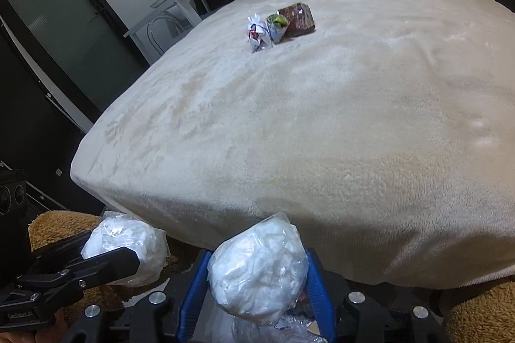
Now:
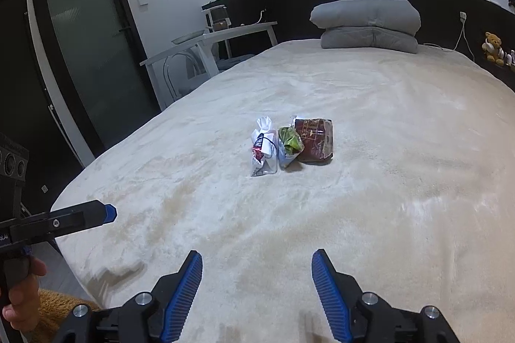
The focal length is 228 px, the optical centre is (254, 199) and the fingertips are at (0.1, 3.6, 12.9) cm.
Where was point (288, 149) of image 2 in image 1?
[277, 24]
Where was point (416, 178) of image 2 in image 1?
[387, 27]
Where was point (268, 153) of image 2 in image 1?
[262, 32]
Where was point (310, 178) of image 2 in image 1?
[300, 40]
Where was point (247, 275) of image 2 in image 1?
[264, 92]
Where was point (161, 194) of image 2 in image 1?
[178, 85]
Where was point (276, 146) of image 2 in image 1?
[267, 29]
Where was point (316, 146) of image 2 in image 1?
[299, 21]
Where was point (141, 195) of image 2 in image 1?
[160, 94]
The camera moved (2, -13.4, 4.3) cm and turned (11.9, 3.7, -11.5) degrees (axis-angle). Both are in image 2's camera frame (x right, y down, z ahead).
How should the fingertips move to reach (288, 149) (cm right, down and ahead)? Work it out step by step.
Same point in image 1: (277, 24)
Lens distortion: too large to triangulate
Estimated depth ≈ 28.2 cm
Right of the camera ≈ 4.3 cm
Down from the camera ≈ -6.4 cm
From the fingertips = (right, down, depth) − fingertips = (4.3, -6.4, 28.2) − (0.1, 3.6, 12.9) = (4.2, -10.0, 15.3) cm
Would closing now pinch that exact spot? no
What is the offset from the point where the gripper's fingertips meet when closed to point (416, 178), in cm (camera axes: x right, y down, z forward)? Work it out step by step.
Same point in image 1: (387, 27)
Lens distortion: too large to triangulate
Estimated depth ≈ 22.5 cm
Right of the camera ≈ 19.6 cm
Down from the camera ≈ -2.5 cm
From the fingertips = (right, down, depth) − fingertips = (19.6, -2.5, 22.5) − (0.1, 3.6, 12.9) = (19.5, -6.1, 9.6) cm
Would closing now pinch that exact spot? no
